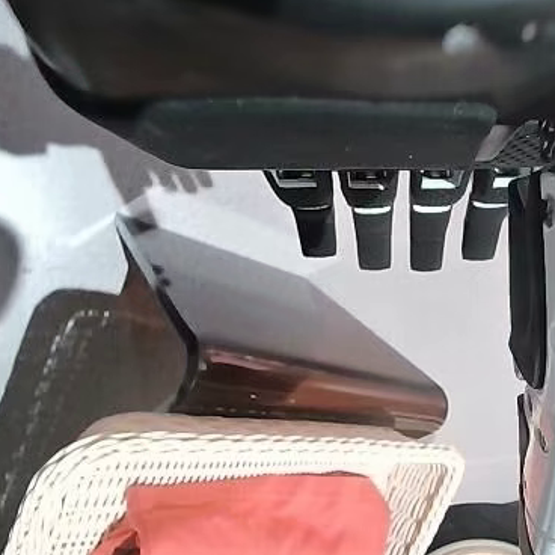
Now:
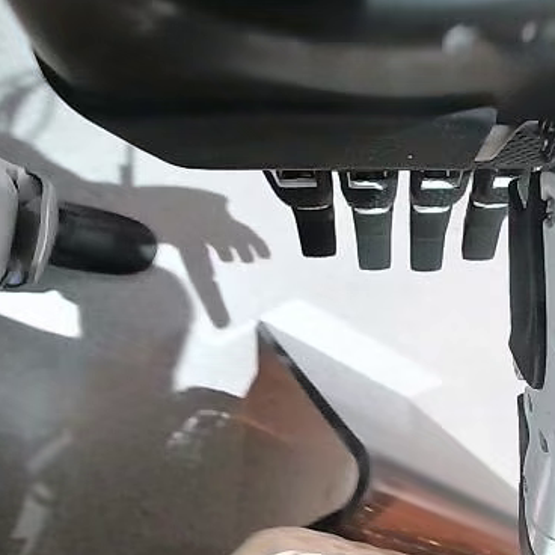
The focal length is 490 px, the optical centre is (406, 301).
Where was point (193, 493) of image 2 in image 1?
[90, 387]
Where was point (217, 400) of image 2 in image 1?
[92, 300]
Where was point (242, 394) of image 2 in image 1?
[115, 290]
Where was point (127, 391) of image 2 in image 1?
out of view
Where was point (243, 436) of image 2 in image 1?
[129, 330]
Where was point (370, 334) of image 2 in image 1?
[245, 213]
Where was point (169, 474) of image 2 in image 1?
[59, 374]
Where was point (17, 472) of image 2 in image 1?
out of view
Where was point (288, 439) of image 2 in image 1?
hidden
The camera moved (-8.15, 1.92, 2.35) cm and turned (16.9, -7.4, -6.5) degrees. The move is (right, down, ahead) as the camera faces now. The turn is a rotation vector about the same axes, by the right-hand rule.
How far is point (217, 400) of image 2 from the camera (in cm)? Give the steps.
In image 1: (92, 300)
Lens distortion: small
Corrected for the turn = (92, 300) rotated by (-16.9, 7.4, 6.5) degrees = (161, 412)
Disparity in x = 161 - 217 = -56 px
Pixels from centre = 161 - 406 = -245 px
Depth = (focal length × move right - pixels from centre × move ahead) / disparity = (490 × (-8.15) - (-245) × 2.35) / (-56) = (-3993.5 - (-575.75)) / (-56) = -3417.75 / (-56) = 61.0 cm
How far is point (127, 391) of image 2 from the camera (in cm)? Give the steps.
In image 1: out of view, so can't triangulate
Estimated depth ≈ 54.7 cm
